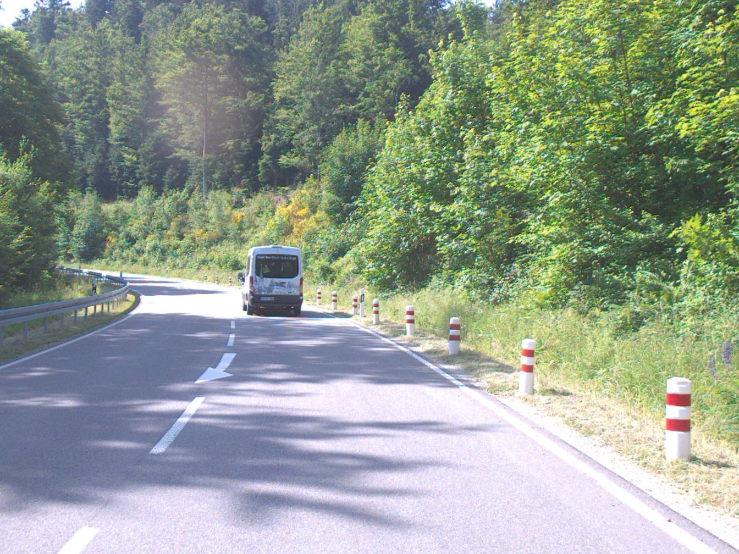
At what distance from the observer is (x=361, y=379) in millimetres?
13581

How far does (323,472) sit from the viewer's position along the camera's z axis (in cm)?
706

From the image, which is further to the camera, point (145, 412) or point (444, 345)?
point (444, 345)

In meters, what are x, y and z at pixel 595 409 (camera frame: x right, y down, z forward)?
(2.59, 1.45, 10.28)

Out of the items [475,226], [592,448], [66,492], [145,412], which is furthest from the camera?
[475,226]

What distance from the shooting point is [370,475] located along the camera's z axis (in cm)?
705

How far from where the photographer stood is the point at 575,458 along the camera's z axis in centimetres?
787

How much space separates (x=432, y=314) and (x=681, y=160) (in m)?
12.6

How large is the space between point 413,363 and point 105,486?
10083mm

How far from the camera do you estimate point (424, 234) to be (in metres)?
32.1

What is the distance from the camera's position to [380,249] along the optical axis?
118 feet

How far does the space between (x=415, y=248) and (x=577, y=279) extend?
20.0 m

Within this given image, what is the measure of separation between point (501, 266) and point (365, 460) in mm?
18369

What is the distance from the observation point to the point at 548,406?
10.9 m

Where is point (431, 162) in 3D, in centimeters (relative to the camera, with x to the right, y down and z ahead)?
(218, -383, 3127)

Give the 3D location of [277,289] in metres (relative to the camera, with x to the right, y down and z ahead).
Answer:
(-3.27, 0.42, 31.52)

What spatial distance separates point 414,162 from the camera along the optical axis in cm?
3287

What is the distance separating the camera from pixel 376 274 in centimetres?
3695

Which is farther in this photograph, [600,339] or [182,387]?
[600,339]

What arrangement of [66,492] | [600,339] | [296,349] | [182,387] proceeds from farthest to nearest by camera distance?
[296,349], [600,339], [182,387], [66,492]

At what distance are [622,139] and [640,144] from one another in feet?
1.44

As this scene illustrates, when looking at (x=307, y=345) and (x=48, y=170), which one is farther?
(x=48, y=170)

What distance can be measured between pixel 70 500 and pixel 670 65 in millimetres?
15272
